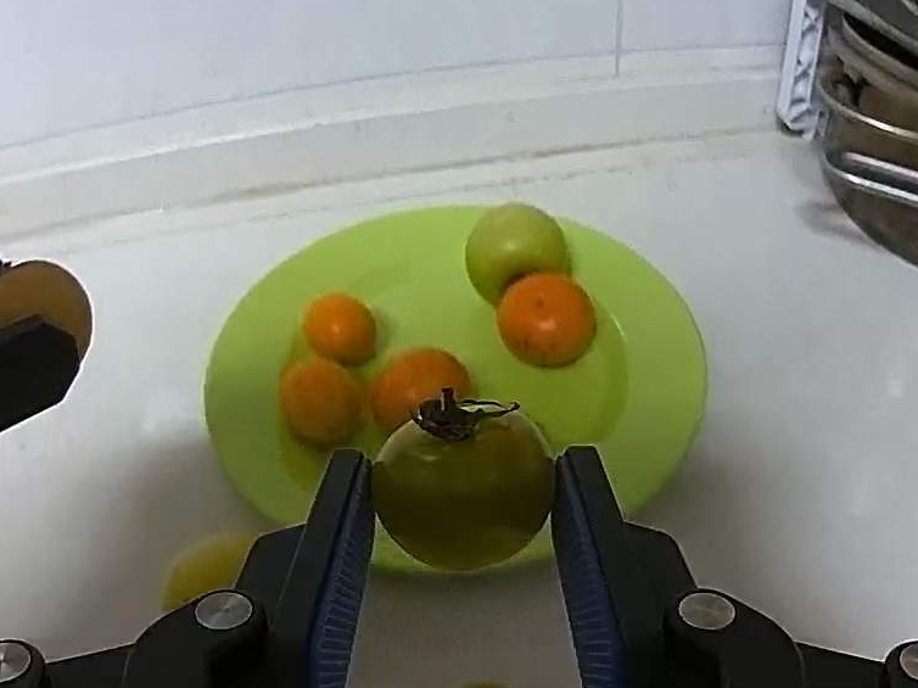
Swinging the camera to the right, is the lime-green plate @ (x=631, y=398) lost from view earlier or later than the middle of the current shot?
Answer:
Later
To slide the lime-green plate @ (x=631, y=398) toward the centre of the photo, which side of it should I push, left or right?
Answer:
Right
